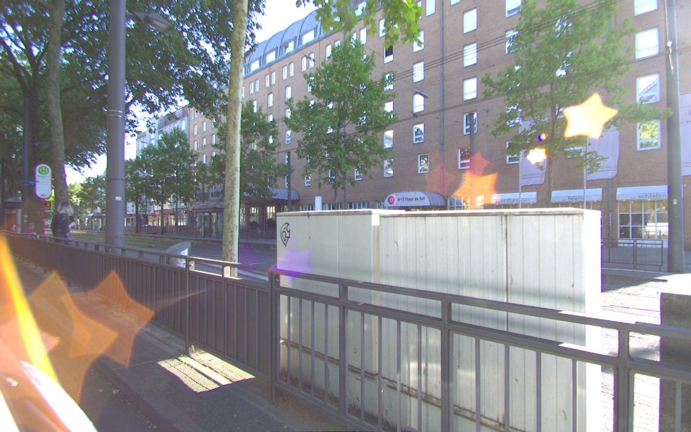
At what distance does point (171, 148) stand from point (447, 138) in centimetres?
2935

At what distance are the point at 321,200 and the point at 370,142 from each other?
22.8m

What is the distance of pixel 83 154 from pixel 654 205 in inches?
2042

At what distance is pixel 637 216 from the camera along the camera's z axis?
2534 cm

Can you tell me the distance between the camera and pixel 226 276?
9533 mm

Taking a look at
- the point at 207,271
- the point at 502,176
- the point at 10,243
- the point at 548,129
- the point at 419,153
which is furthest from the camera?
the point at 419,153

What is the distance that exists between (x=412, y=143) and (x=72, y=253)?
96.9 feet

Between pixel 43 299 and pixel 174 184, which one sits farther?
pixel 174 184

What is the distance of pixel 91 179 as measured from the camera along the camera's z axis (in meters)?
68.9

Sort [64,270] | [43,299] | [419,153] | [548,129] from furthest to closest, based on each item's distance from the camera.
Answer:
[419,153] → [548,129] → [64,270] → [43,299]

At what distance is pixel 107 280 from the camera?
559cm

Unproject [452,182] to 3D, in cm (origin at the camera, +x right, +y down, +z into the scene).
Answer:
(948, -266, 3033)

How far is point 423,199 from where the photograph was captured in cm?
2906

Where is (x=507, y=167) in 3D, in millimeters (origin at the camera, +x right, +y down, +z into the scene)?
(12708, -3478, 27322)

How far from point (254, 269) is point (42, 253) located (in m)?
5.90

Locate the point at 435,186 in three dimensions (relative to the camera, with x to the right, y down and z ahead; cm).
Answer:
(838, -242, 3147)

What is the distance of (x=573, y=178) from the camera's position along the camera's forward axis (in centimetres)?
2433

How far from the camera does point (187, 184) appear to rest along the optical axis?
42.4 m

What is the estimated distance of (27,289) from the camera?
294 inches

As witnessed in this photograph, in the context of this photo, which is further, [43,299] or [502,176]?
[502,176]

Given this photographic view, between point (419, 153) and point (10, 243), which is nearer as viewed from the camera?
point (10, 243)

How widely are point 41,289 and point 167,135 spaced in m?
34.2

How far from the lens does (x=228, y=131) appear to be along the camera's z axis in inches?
167
